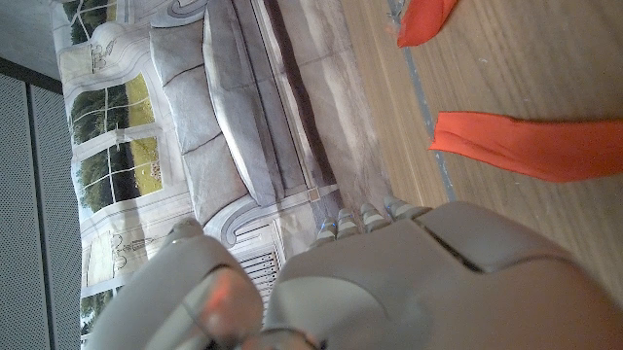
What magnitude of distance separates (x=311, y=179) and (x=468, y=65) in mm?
366

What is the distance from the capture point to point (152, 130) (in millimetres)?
618

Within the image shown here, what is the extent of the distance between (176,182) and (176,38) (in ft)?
1.261

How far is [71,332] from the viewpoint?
1.039m

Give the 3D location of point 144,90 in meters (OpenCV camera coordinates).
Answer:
(-0.483, -0.244, 0.645)

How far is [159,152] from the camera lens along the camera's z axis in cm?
60.0

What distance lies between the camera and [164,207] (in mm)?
576

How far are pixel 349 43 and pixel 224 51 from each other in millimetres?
338

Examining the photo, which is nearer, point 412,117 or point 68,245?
point 412,117

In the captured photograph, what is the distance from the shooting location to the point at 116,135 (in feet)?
1.970

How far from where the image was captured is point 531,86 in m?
0.123

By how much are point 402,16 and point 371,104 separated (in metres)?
0.257

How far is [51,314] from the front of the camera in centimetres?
100.3

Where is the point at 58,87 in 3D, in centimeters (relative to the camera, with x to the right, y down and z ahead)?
(-134.9, -46.6, 118.2)

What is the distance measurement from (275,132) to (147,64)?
0.442 meters

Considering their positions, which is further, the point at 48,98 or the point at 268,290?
the point at 48,98

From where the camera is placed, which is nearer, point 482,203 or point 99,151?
point 482,203

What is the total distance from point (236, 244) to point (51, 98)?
4.727 ft

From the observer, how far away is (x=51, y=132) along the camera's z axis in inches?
44.49

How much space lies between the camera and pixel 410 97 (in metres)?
0.288

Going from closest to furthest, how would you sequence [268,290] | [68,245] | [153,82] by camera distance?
[268,290] → [153,82] → [68,245]

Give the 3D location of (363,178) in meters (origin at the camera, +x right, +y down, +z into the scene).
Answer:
(0.133, -0.004, 0.510)

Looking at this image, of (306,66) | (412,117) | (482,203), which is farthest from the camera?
(306,66)
